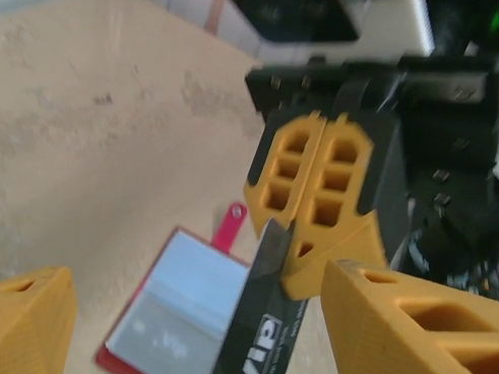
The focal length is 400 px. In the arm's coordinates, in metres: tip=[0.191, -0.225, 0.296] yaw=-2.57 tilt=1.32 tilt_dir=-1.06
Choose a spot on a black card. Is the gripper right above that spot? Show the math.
Black card: pixel (257, 349)
Going straight down, the gripper lands: below the image
Offset right in the image ≈ 0.031 m
Offset up in the image ≈ 0.002 m
Image right, in the arm's axes = (cos(yaw), sin(yaw)) = (cos(-2.57), sin(-2.57)) = (-0.841, -0.541)
Image up, in the arm's axes = (-sin(yaw), cos(yaw)) = (0.541, -0.841)
Move = offset right × image right + offset up × image up = 0.031 × (-0.841, -0.541) + 0.002 × (0.541, -0.841) = (-0.025, -0.018) m
Target = tip + move = (0.191, -0.225) + (-0.025, -0.018) = (0.166, -0.243) m
Distance to move = √((-0.025)² + (-0.018)²) = 0.031 m
Lined up (within 0.02 m)? 0.031 ≥ 0.02, so no
